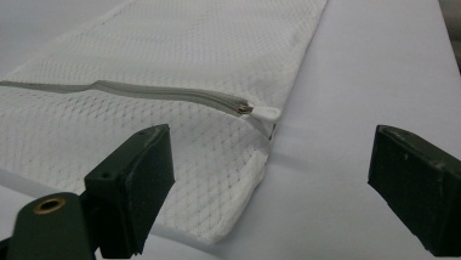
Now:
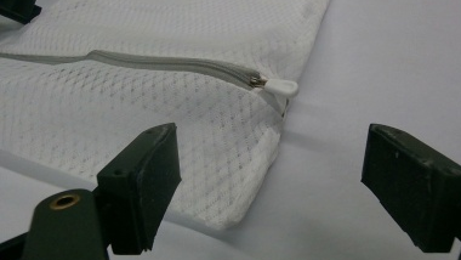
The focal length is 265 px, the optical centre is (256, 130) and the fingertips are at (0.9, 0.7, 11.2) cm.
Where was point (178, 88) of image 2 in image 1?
[174, 115]
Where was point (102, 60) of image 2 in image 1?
[106, 89]
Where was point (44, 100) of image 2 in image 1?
[52, 126]
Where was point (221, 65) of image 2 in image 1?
[212, 94]
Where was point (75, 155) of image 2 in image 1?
[79, 177]
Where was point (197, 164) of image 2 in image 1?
[190, 185]
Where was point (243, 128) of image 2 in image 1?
[232, 151]
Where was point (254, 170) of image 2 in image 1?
[241, 189]
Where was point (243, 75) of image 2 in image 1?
[232, 104]
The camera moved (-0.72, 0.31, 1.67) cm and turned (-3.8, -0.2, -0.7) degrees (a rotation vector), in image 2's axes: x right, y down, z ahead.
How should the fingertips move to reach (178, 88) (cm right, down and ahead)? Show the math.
Match in image 1: (174, 115)
Lens distortion: small
With the camera's turn undone = (174, 115) rotated by (3.8, 0.2, 0.7) degrees = (175, 96)
Shift in y = 96 − 88 = 8 px, too small to triangulate
Estimated depth ≈ 15.5 cm
Right of the camera = (x − centre x) × depth / focal length = (178 − 256) × 15.5 / 265 = -4.6 cm
Down from the camera = (y − centre y) × depth / focal length = (88 − 130) × 15.5 / 265 = -2.5 cm
Offset = (right, down, depth) − fingertips = (-4.6, -2.5, 15.5) − (0.9, 0.7, 11.2) = (-5.5, -3.2, 4.3) cm
If I closed now, would that point be between the fingertips? no
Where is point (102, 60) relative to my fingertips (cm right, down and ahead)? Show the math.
Match in image 1: (106, 89)
Lens distortion: small
With the camera's turn undone = (106, 89) rotated by (3.8, 0.2, 0.7) degrees = (106, 69)
Shift in y = 69 − 60 = 9 px, too small to triangulate
Estimated depth ≈ 18.3 cm
Right of the camera ≈ -10.8 cm
Down from the camera ≈ -4.9 cm
Offset = (right, down, depth) − fingertips = (-10.8, -4.9, 18.3) − (0.9, 0.7, 11.2) = (-11.7, -5.6, 7.1) cm
If I closed now, would that point be between the fingertips? no
